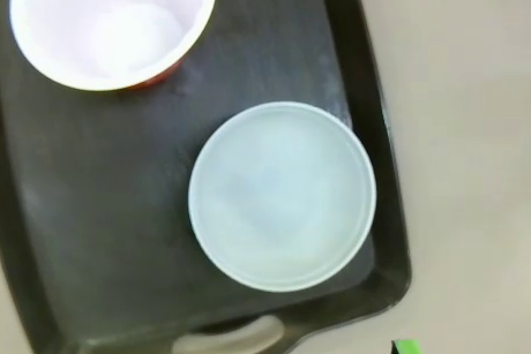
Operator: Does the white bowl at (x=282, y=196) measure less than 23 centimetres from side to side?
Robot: Yes
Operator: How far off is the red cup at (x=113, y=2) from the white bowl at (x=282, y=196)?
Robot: Around 17.1 centimetres
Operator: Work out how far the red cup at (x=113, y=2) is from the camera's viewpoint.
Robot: Around 24.0 centimetres
